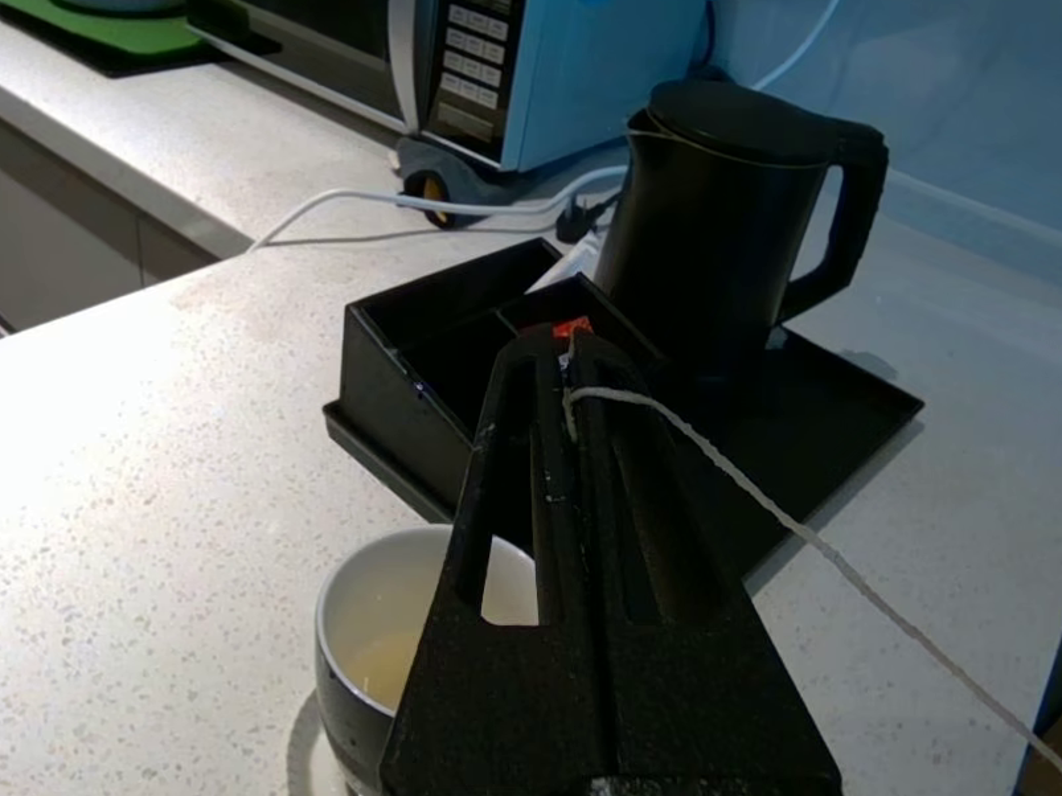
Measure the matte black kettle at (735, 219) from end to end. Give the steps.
Real span ≈ 17.5 cm
Opposite edges: (688, 369), (774, 98)
Span in pixels = √((774 - 688)² + (369 - 98)²) = 284 px
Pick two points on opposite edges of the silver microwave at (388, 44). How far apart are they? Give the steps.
Real span ≈ 52.1 cm
Opposite edges: (213, 44), (693, 44)
Span in pixels = 693 - 213 = 480 px
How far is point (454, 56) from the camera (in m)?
0.754
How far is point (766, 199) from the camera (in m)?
0.484
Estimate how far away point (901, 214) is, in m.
0.914
